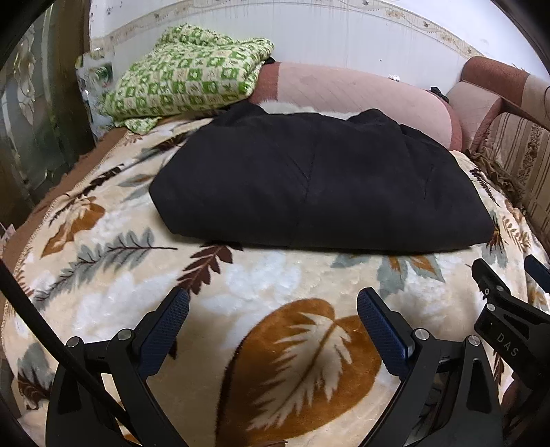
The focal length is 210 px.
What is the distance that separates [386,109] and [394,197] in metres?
0.502

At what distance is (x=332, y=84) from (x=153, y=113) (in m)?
0.529

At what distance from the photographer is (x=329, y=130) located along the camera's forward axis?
0.660 ft

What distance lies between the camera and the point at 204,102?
1.517 feet

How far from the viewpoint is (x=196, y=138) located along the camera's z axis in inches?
9.03

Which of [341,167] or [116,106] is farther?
[116,106]

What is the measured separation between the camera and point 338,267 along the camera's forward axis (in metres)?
0.208

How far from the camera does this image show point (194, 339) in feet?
0.464

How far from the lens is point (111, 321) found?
0.446ft

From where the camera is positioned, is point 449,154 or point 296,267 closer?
point 296,267

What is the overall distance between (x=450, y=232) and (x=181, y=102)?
63.4cm

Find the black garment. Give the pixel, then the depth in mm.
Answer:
[309, 186], 175 mm

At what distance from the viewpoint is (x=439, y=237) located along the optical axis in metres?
0.185

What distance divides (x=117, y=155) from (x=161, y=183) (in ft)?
1.329

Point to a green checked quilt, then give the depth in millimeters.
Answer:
(186, 76), 399 millimeters

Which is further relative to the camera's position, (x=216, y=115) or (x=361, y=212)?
(x=216, y=115)

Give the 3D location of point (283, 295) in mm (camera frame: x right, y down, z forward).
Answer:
(7, 59, 180)

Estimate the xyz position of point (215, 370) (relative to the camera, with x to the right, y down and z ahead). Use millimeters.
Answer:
(-44, 104, 125)

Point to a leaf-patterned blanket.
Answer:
(113,303)

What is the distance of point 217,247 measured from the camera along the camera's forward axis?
0.223 metres
